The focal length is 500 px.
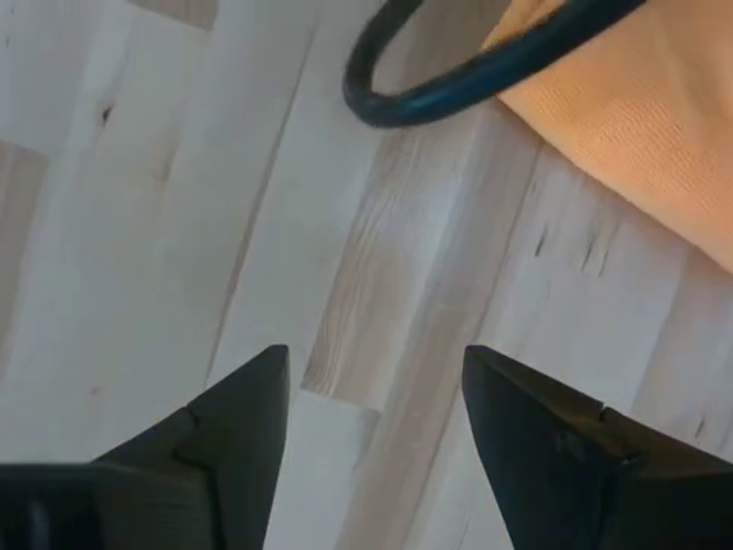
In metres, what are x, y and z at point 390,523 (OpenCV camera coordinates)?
(0.012, 0.130, 0.259)

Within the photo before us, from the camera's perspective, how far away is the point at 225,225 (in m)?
0.226

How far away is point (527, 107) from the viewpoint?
234 millimetres

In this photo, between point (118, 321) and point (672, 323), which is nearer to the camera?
point (118, 321)

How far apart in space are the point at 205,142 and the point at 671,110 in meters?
0.213

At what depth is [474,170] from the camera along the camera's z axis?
24.5 cm

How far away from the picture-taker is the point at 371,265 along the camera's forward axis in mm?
241

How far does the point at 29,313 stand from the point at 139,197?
7.4 cm

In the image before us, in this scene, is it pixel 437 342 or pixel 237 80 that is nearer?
pixel 237 80

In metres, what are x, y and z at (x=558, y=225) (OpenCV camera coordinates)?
(0.095, -0.025, 0.256)

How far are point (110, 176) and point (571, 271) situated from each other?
228mm

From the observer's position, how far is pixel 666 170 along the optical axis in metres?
0.240

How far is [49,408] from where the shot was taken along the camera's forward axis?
221mm

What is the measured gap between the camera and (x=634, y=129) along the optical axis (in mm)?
235

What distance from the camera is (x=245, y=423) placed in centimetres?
6.9

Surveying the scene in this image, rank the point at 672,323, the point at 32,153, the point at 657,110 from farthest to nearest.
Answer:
the point at 672,323
the point at 657,110
the point at 32,153

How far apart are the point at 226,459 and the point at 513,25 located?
0.239 metres
